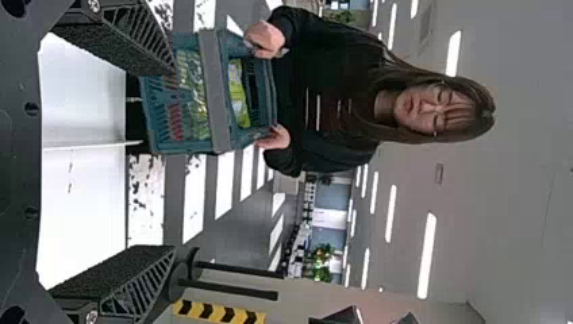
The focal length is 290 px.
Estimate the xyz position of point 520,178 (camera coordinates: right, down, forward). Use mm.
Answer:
(1837, 144, 2276)

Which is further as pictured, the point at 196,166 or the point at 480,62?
the point at 480,62

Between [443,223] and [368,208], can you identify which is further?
[368,208]

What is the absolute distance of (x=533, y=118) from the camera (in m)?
2.21

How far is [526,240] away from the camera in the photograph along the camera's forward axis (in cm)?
214.3

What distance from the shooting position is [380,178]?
25.811 ft

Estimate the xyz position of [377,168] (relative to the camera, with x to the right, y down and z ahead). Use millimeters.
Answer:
(2625, 216, 8456)

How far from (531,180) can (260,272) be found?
2.35 metres

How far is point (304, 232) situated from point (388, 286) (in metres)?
6.59

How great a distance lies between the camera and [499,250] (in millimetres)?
2456

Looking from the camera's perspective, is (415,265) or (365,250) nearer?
(415,265)

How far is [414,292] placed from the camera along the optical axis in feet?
14.34

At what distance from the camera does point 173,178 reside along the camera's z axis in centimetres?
231.1

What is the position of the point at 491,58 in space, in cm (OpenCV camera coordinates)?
(203.4, -101.7, 288.7)

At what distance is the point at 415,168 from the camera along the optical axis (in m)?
4.96

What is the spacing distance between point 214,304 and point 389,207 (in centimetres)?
484.2

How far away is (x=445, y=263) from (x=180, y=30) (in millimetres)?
3682

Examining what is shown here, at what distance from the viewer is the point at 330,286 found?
9.876 ft

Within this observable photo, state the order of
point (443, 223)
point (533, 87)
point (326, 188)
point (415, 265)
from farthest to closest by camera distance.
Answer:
point (326, 188)
point (415, 265)
point (443, 223)
point (533, 87)

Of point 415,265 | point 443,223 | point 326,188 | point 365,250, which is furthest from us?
point 326,188

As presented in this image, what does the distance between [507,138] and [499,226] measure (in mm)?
759

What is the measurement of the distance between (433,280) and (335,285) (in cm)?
155.5

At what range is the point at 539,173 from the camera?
2076mm
